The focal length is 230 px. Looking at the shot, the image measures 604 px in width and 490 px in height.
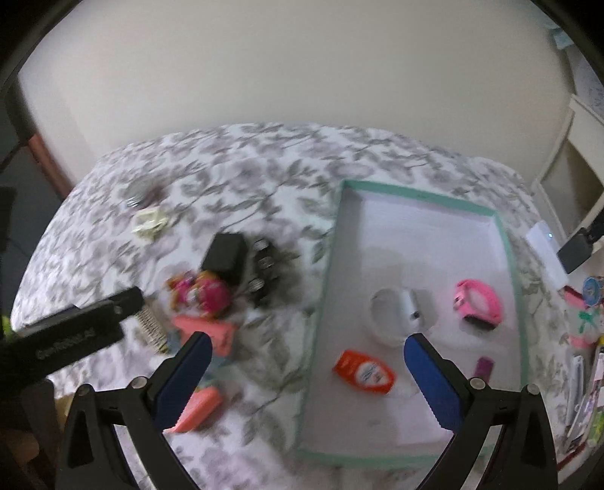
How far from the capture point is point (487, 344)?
180 millimetres

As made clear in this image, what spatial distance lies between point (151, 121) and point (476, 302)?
0.807 m

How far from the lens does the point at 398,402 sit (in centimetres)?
16.8

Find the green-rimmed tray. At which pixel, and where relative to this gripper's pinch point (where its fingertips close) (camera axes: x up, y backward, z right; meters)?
[326,301], offset (0.002, -0.092, 0.018)

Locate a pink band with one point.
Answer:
[477, 303]

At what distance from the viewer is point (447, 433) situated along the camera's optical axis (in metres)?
0.144

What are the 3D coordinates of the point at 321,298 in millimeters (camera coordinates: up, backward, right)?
(-31, -213, 14)

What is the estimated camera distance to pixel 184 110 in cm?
42.5

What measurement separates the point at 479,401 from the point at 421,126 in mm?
478

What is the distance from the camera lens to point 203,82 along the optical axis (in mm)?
361

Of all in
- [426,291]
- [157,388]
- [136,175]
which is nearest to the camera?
[157,388]

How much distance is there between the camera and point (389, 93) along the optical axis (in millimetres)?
325

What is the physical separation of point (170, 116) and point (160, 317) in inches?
21.10

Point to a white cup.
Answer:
(396, 314)

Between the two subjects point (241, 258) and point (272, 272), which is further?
point (241, 258)

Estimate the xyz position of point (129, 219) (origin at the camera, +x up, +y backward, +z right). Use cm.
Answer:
(8.1, -31.4, -31.0)

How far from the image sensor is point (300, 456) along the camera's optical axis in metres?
0.151

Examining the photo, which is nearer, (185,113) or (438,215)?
(438,215)

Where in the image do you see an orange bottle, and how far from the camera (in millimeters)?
(364, 371), 168 millimeters

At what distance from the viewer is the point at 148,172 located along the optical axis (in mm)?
384

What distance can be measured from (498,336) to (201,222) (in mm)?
395
